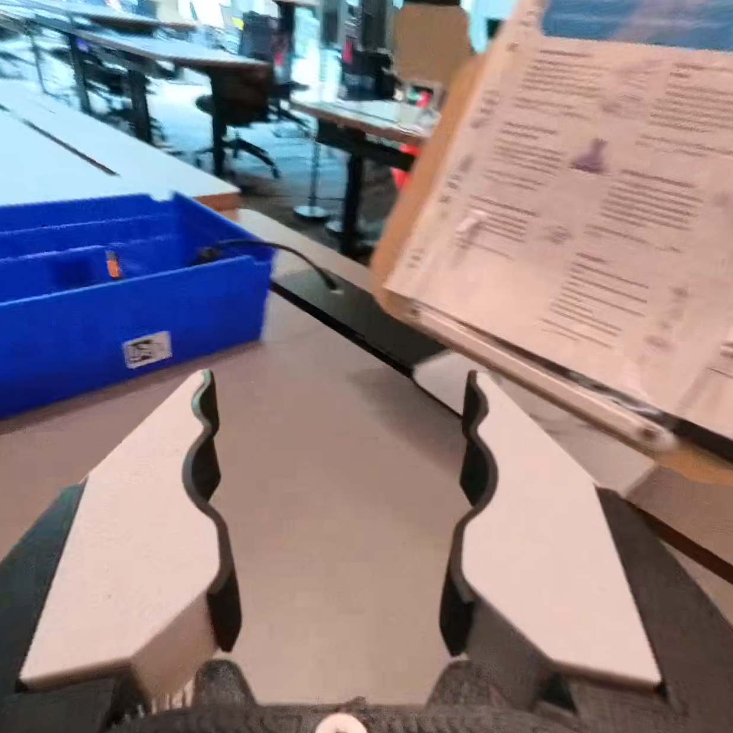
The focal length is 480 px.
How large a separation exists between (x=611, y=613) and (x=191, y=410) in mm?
89

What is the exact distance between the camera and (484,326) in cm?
38.2

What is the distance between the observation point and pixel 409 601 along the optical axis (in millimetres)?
297

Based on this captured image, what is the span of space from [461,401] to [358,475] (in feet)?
0.509

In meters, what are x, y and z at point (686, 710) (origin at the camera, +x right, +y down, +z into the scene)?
(0.038, 0.041, 0.055)

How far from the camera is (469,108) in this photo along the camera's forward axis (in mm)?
422

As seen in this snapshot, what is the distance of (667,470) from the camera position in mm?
452

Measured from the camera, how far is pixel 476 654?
0.069 meters

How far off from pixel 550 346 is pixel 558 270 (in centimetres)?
5.8

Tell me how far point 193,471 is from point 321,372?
0.411m

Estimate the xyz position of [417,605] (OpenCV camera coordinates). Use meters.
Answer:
(0.033, 0.156, 0.295)

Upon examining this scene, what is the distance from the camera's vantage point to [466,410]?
12.8 centimetres

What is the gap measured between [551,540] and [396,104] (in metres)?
2.855

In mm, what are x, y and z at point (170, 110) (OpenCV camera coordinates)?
(-2058, -2613, 5131)

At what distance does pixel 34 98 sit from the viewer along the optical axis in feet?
4.478

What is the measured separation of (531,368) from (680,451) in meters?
0.107

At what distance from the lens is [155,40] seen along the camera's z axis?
11.836ft

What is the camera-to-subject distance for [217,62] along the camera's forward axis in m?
3.001
